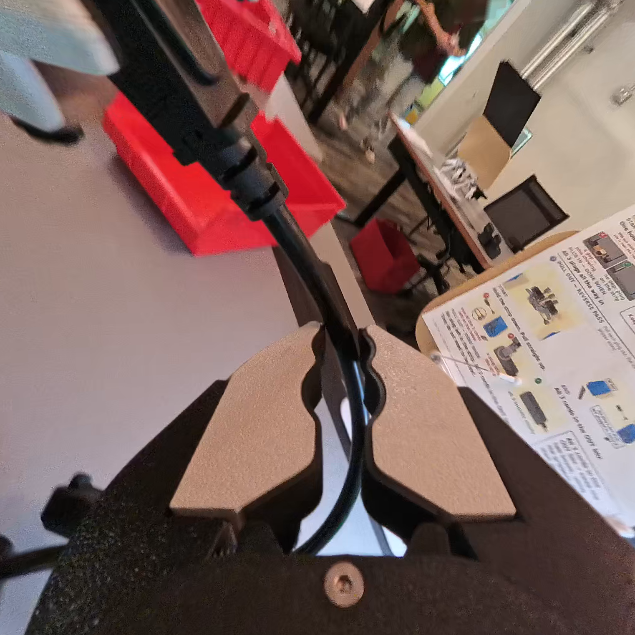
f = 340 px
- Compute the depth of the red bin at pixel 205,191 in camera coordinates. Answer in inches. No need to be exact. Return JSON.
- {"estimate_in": 23}
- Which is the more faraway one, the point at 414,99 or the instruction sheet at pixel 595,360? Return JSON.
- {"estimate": "point at 414,99"}
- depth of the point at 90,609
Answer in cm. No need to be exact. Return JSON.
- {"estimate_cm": 5}
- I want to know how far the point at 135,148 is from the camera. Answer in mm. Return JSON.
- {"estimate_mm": 464}
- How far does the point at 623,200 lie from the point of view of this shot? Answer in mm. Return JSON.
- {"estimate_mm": 3473}
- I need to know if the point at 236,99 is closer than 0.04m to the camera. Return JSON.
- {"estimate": false}
